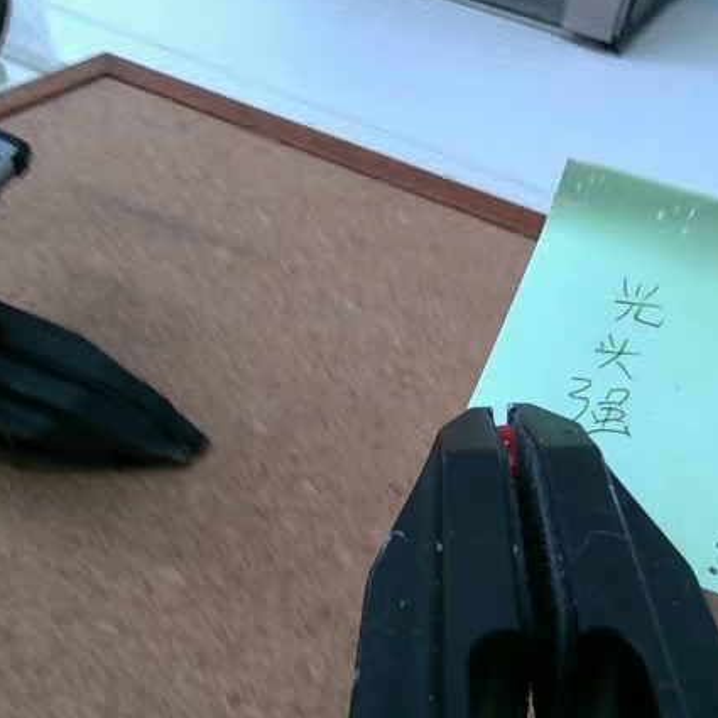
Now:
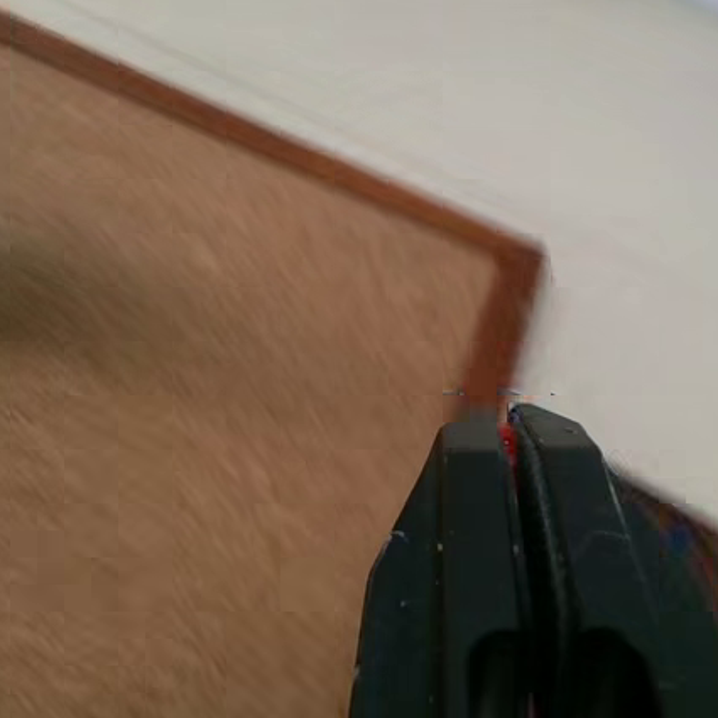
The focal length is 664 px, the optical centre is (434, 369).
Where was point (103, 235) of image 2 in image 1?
[440, 319]
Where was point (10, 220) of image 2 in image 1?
[363, 307]
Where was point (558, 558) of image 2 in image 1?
on the gripper
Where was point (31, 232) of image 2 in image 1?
[380, 317]
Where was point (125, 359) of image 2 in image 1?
hidden
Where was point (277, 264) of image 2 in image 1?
hidden
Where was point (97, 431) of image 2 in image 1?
hidden
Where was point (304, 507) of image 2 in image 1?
hidden
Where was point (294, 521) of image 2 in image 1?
hidden
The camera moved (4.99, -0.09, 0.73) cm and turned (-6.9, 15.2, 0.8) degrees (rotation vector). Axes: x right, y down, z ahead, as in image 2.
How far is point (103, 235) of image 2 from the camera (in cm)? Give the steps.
Match in image 1: (440, 319)
Lens distortion: small
Without the rotation = (440, 319) rotated by (6.9, -15.2, -0.8) degrees = (257, 235)
Shift in x = 257 - 103 = 154 px
Pixels from centre = 257 - 434 = -177 px
Depth = (focal length * move right - pixels from centre * move ahead) / shift = (664 * 4.99 - (-177) * 0.73) / 154 = (3313.36 - (-129.21)) / 154 = 3442.57 / 154 = 22.4 cm
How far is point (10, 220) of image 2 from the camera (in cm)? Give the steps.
Match in image 1: (363, 307)
Lens distortion: small
Without the rotation = (363, 307) rotated by (6.9, -15.2, -0.8) degrees = (170, 220)
Shift in x = 170 - 10 = 160 px
Pixels from centre = 170 - 434 = -264 px
Depth = (focal length * move right - pixels from centre * move ahead) / shift = (664 * 4.99 - (-264) * 0.73) / 160 = (3313.36 - (-192.72)) / 160 = 3506.08 / 160 = 21.9 cm
